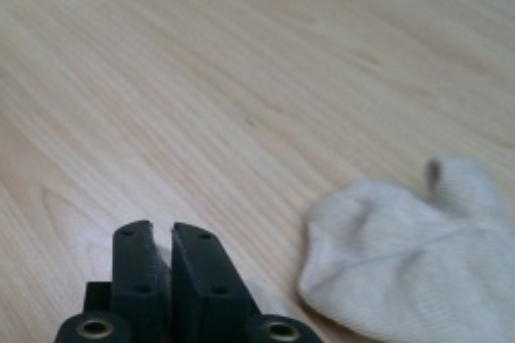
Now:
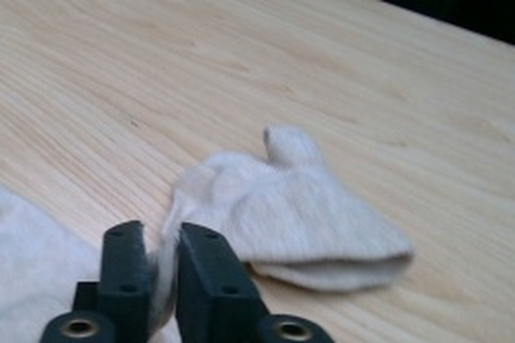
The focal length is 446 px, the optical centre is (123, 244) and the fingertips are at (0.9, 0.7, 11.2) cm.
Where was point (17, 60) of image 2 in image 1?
[107, 19]
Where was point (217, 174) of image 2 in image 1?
[366, 212]
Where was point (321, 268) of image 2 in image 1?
out of view
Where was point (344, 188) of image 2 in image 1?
out of view
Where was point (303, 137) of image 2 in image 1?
[481, 177]
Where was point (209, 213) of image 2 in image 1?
[365, 270]
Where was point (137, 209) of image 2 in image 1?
[262, 244]
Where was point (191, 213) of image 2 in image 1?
[335, 263]
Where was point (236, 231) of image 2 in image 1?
[408, 307]
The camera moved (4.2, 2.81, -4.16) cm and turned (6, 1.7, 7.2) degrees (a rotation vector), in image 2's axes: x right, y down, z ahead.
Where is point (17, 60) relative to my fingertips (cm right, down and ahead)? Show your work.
In image 1: (107, 19)
Lens distortion: small
With the camera's turn undone = (107, 19) rotated by (-6, -1.7, -7.2) degrees = (71, 79)
Disparity in x = 71 − 17 = 54 px
Pixels from centre = 71 − 123 = -52 px
Depth = (focal length × move right − pixels from centre × move ahead) / disparity = (446 × 4.2 − (-52) × (-4.16)) / 54 = (1873.2 − 216.32) / 54 = 1656.88 / 54 = 30.7 cm
Right of the camera ≈ -7.4 cm
Down from the camera ≈ -12.8 cm
Offset = (right, down, depth) − fingertips = (-7.4, -12.8, 30.7) − (0.9, 0.7, 11.2) = (-8.3, -13.5, 19.5) cm
Between the fingers? no
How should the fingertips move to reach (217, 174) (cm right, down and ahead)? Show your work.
In image 1: (366, 212)
Lens distortion: small
With the camera's turn undone = (366, 212) rotated by (-6, -1.7, -7.2) degrees = (345, 230)
Disparity in x = 345 − 217 = 128 px
Pixels from centre = 345 − 123 = 222 px
Depth = (focal length × move right − pixels from centre × move ahead) / disparity = (446 × 4.2 − 222 × (-4.16)) / 128 = (1873.2 − (-923.52)) / 128 = 2796.72 / 128 = 21.8 cm
Right of the camera = (x − centre x) × depth / focal length = (217 − 123) × 21.8 / 446 = 4.6 cm
Down from the camera = (y − centre y) × depth / focal length = (174 − 244) × 21.8 / 446 = -3.4 cm
Offset = (right, down, depth) − fingertips = (4.6, -3.4, 21.8) − (0.9, 0.7, 11.2) = (3.7, -4.1, 10.6) cm
Between the fingers? no
